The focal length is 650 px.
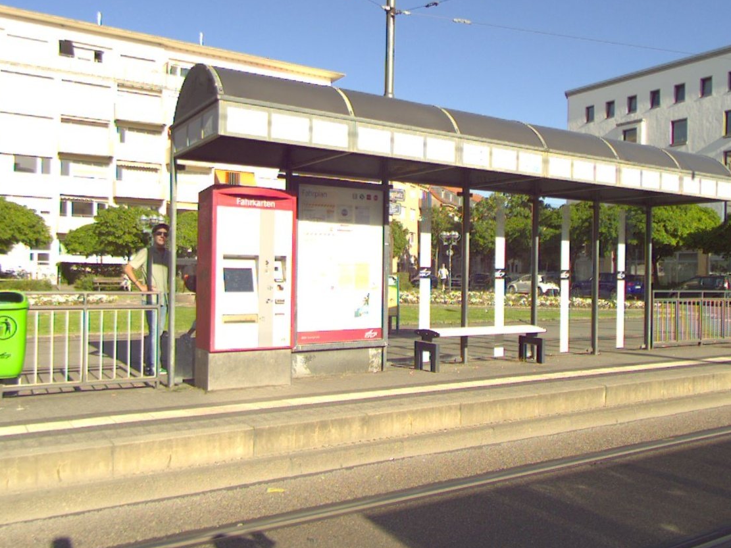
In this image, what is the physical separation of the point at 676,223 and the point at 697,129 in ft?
49.2

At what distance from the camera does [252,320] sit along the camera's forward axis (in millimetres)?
6423

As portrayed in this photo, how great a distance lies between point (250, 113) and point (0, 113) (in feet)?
152

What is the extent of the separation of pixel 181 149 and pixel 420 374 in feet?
11.3

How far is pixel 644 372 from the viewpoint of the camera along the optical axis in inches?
297

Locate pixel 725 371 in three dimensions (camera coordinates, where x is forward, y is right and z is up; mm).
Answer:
(8226, 4432, -1156)

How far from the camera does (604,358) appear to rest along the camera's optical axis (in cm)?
867

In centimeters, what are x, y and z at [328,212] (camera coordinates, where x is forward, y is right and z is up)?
(735, -43, 68)

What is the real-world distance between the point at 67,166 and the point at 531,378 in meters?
46.5

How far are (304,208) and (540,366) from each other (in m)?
3.37

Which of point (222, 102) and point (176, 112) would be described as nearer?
point (222, 102)

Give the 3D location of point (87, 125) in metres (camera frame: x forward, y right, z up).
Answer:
(47.26, -20.74, 10.61)

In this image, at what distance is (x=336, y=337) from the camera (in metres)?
7.48

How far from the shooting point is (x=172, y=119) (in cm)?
618

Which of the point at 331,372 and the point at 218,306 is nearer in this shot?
the point at 218,306

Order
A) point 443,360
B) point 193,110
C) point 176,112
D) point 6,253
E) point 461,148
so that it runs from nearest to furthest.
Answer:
1. point 193,110
2. point 176,112
3. point 461,148
4. point 443,360
5. point 6,253

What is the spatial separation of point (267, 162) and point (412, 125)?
65.3 inches

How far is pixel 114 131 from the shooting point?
48.3m

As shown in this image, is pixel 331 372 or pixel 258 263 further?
pixel 331 372

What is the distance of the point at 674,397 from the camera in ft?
24.1

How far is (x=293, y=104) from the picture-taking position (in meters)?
5.68

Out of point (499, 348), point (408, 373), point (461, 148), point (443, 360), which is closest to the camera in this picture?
point (461, 148)

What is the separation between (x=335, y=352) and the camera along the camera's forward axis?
7517 millimetres
